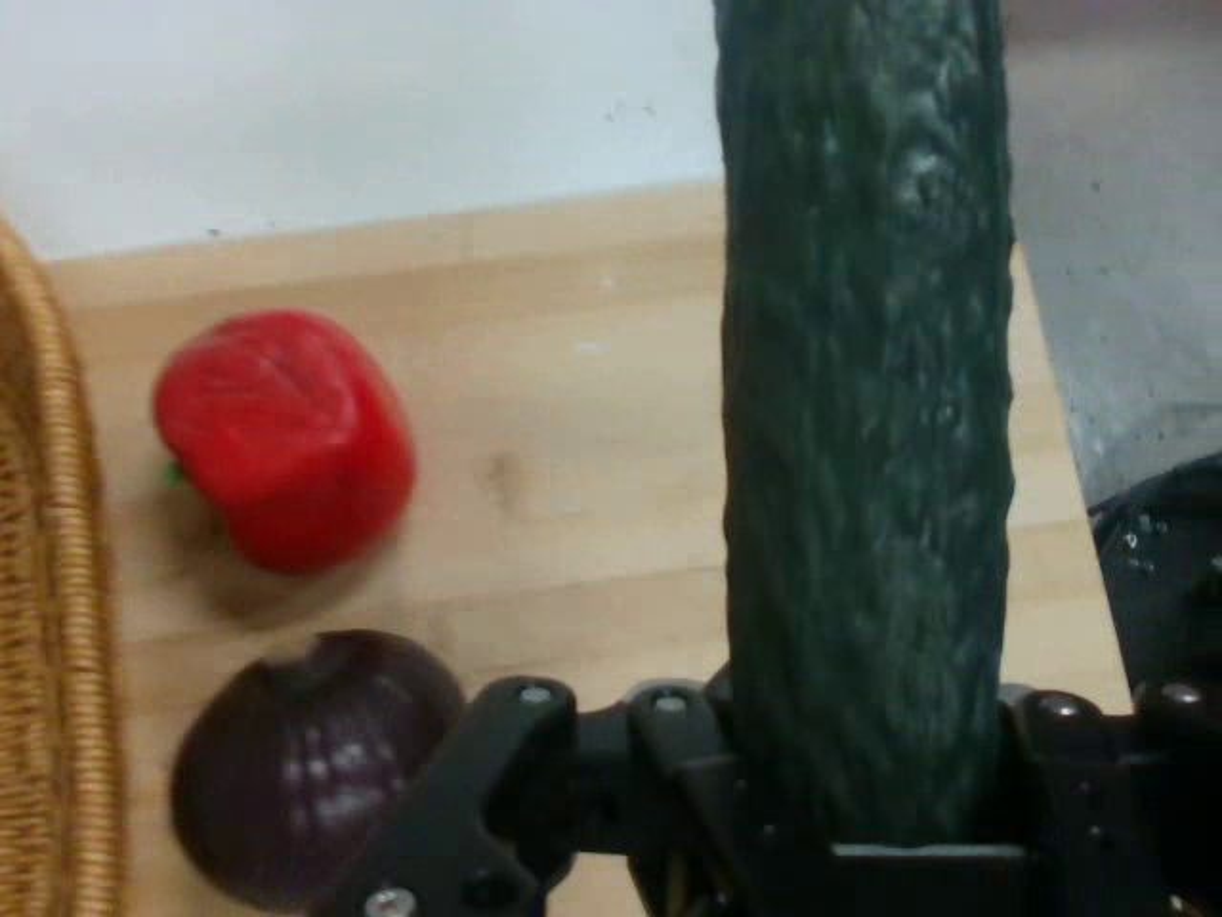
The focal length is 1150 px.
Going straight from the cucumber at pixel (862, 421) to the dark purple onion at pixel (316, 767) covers 221 millimeters.
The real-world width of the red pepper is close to 63 millimeters.
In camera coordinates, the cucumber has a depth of 118 millimeters.
